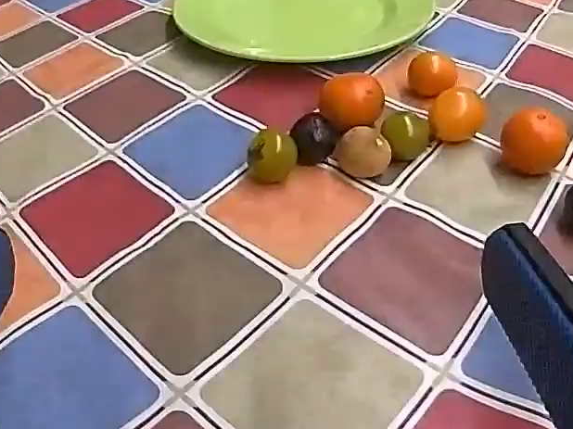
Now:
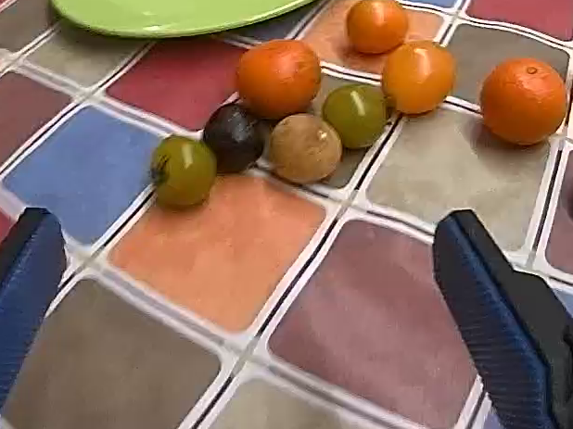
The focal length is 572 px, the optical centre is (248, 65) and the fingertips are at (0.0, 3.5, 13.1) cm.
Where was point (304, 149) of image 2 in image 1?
[364, 150]
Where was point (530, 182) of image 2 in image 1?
[530, 200]
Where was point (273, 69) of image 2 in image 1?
[348, 92]
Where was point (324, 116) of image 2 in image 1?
[381, 131]
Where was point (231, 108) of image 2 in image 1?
[314, 116]
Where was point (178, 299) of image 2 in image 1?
[256, 243]
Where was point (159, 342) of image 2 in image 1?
[237, 269]
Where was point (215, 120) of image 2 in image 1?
[300, 124]
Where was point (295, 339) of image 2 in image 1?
[338, 279]
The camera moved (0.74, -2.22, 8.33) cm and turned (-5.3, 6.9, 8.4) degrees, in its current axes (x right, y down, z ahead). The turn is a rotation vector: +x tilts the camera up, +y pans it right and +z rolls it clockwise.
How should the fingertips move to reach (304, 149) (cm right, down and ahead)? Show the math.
In image 1: (364, 150)
Lens distortion: small
Without the rotation = (364, 150) rotated by (5.3, -6.9, -8.4) degrees = (300, 83)
Parallax in y = 83 - 149 = -66 px
Pixels from centre = 83 - 65 = 18 px
Depth = (focal length × move down - pixels from centre × move ahead) / parallax = (572 × (-2.22) - 18 × 8.33) / (-66) = (-1269.84 - 149.94) / (-66) = -1419.78 / (-66) = 21.5 cm
Right of the camera = (x - centre x) × depth / focal length = (304 - 248) × 21.5 / 572 = 2.1 cm
Down from the camera = (y - centre y) × depth / focal length = (149 - 65) × 21.5 / 572 = 3.2 cm
From the fingertips = (right, down, depth) - fingertips = (2.1, 3.2, 21.5) - (0.0, 3.5, 13.1) = (2.1, -0.3, 8.4) cm
Between the fingers? no
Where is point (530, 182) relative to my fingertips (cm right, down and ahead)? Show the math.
In image 1: (530, 200)
Lens distortion: large, but it has little effect on this depth
Without the rotation = (530, 200) rotated by (5.3, -6.9, -8.4) degrees = (457, 105)
Parallax in y = 105 - 182 = -77 px
Pixels from centre = 105 - 65 = 40 px
Depth = (focal length × move down - pixels from centre × move ahead) / parallax = (572 × (-2.22) - 40 × 8.33) / (-77) = (-1269.84 - 333.2) / (-77) = -1603.04 / (-77) = 20.8 cm
Right of the camera ≈ 11.4 cm
Down from the camera ≈ 4.7 cm
From the fingertips = (right, down, depth) - fingertips = (11.4, 4.7, 20.8) - (0.0, 3.5, 13.1) = (11.4, 1.2, 7.7) cm
Between the fingers? no
